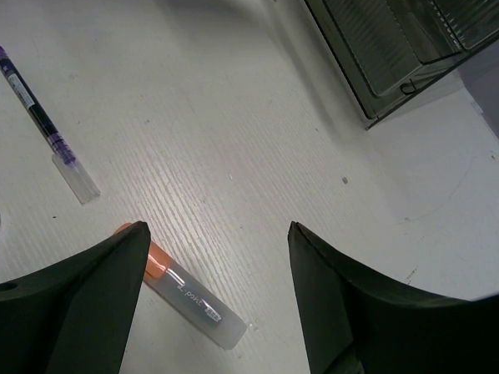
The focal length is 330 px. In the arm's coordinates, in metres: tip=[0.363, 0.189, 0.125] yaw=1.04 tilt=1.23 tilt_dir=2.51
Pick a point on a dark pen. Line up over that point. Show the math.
Dark pen: pixel (42, 121)
Where the gripper would land: (184, 260)
Gap right in the image ≈ -0.114 m
Gap up in the image ≈ 0.096 m
Image right, in the arm's axes = (cos(yaw), sin(yaw)) = (cos(1.04), sin(1.04)) = (0.506, 0.862)
Image up, in the arm's axes = (-sin(yaw), cos(yaw)) = (-0.862, 0.506)
Move = gap right * image right + gap up * image up = -0.114 * (0.506, 0.862) + 0.096 * (-0.862, 0.506) = (-0.140, -0.050) m
Goal = tip + move = (0.363, 0.189) + (-0.140, -0.050) = (0.223, 0.139) m
Length of the move = sqrt((-0.140)^2 + (-0.050)^2) = 0.149 m
Lined up to begin with (within 0.02 m)? 0.149 >= 0.02, so no
